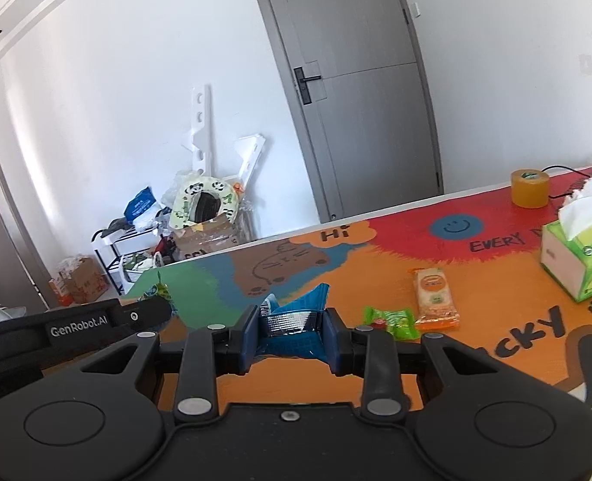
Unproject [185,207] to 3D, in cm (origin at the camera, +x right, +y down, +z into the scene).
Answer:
(-61.0, -18.3, 171.3)

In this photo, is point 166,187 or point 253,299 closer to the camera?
point 253,299

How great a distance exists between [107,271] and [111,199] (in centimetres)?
53.5

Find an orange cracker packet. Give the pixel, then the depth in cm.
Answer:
(434, 297), 32.9 cm

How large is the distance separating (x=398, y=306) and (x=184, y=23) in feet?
6.55

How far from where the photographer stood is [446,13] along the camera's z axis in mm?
1107

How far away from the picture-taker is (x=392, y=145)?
189.3cm

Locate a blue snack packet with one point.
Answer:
(294,323)

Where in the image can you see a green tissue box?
(584,259)

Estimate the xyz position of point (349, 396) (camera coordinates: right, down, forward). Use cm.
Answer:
(5.1, 14.7, 27.8)

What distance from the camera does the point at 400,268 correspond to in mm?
438

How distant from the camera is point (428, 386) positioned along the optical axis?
0.07 metres

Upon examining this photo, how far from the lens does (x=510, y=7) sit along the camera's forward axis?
0.67 metres

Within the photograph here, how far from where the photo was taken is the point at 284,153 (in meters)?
1.93

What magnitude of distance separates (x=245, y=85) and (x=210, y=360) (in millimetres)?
1936

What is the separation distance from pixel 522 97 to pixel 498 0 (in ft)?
1.18

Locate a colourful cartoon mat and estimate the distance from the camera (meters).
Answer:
(475, 293), 0.343 meters

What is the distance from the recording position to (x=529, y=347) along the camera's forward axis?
0.25 m

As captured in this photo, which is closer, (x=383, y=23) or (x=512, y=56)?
(x=512, y=56)

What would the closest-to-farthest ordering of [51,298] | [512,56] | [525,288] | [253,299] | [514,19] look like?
[525,288], [253,299], [514,19], [512,56], [51,298]

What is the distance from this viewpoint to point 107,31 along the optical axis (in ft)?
5.02

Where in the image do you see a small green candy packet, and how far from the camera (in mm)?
(391, 320), 315 mm
